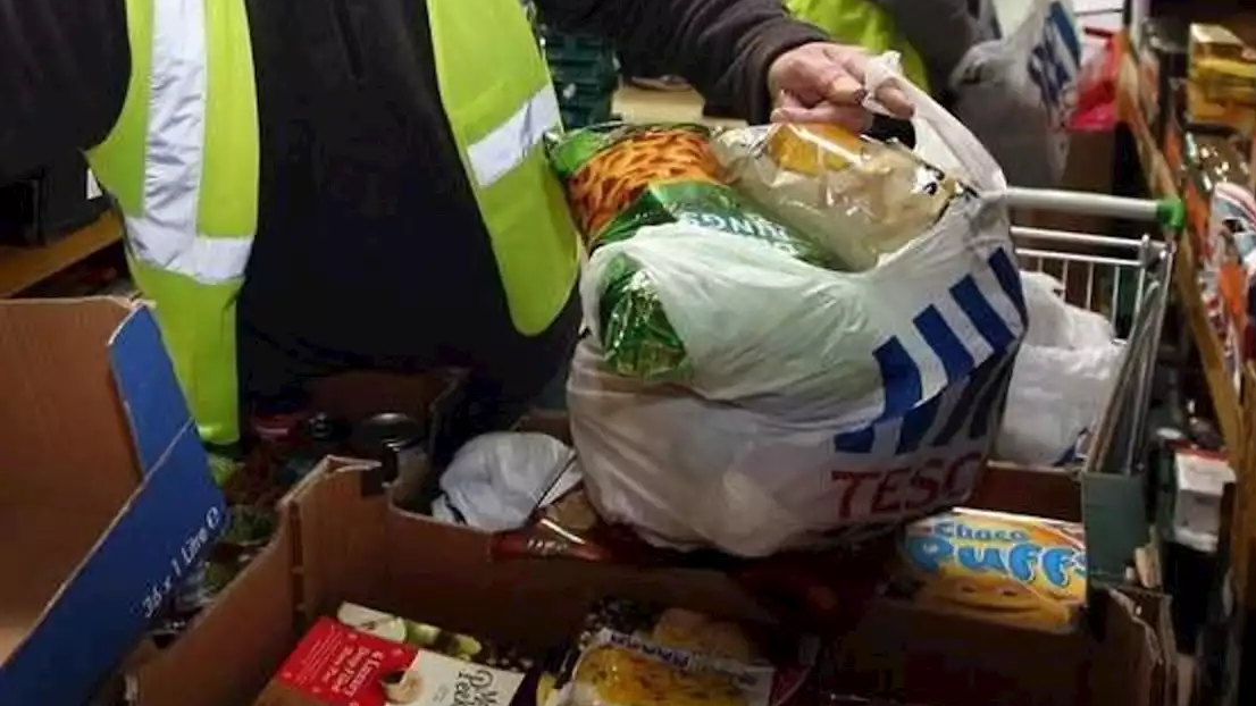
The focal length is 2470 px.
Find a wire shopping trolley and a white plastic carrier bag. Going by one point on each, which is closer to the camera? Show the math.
Wire shopping trolley: at (1135, 321), depth ≈ 249.1 cm
White plastic carrier bag: at (809, 376), depth ≈ 191.0 cm
Compare the depths: 191.0 < 249.1
Answer: white plastic carrier bag
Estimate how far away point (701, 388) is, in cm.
192.1
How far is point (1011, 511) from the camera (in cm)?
227.4
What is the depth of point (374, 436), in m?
2.227
